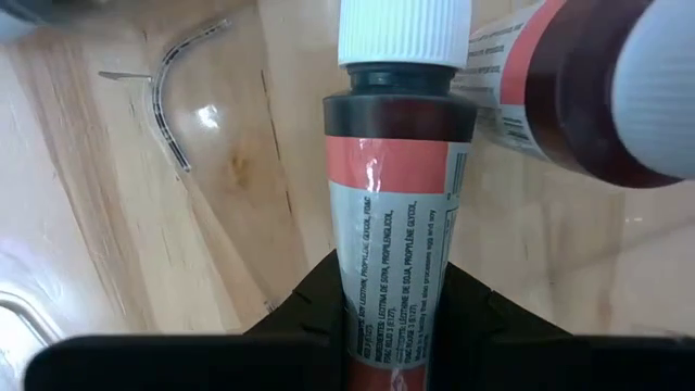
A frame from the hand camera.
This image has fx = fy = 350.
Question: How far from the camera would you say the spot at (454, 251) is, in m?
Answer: 0.141 m.

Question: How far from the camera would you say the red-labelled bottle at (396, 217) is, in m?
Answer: 0.063 m.

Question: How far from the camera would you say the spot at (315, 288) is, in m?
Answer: 0.076 m.

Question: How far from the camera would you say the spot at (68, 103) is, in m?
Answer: 0.114 m.

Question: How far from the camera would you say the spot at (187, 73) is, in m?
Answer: 0.114 m.

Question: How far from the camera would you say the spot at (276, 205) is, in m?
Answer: 0.130 m.

